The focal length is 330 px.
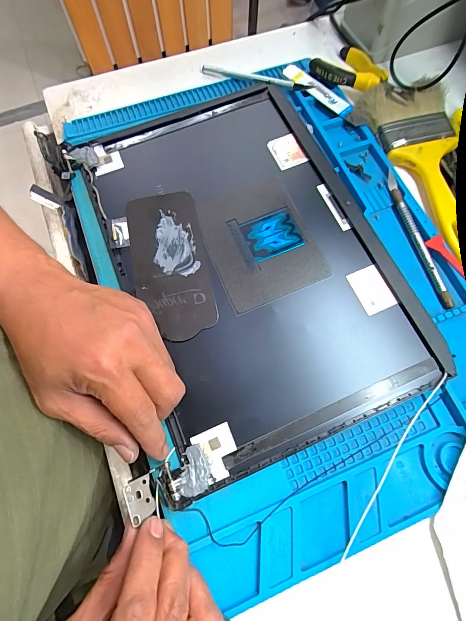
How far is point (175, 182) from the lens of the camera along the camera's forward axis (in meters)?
0.34

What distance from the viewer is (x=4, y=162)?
4.474ft

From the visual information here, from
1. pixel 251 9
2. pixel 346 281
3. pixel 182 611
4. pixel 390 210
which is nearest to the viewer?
pixel 182 611

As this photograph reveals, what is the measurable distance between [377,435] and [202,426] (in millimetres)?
143

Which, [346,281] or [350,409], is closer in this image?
[350,409]

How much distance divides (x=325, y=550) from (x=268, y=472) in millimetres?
65

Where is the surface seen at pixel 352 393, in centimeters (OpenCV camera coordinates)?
(9.8, 6.8, 26.8)

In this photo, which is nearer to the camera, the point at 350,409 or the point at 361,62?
the point at 350,409

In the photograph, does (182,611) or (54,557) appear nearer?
(182,611)

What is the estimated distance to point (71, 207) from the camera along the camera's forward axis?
0.39 meters

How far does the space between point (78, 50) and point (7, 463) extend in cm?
217.4

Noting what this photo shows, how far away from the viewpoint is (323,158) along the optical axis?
343 millimetres

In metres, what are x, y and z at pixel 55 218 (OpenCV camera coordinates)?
(-0.195, -0.100, 0.357)

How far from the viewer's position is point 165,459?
0.827ft

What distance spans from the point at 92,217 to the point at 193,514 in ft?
0.92

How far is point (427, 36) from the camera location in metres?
0.39

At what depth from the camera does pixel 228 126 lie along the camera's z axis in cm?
35.7

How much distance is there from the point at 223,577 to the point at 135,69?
52.3 cm

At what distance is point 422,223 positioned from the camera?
0.32 m

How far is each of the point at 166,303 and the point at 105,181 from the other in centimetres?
15.5

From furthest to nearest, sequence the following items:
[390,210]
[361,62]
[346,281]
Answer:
1. [361,62]
2. [390,210]
3. [346,281]

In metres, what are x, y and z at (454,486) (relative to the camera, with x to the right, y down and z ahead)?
(0.169, 0.134, 0.250)

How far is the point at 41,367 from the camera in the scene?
0.20 metres
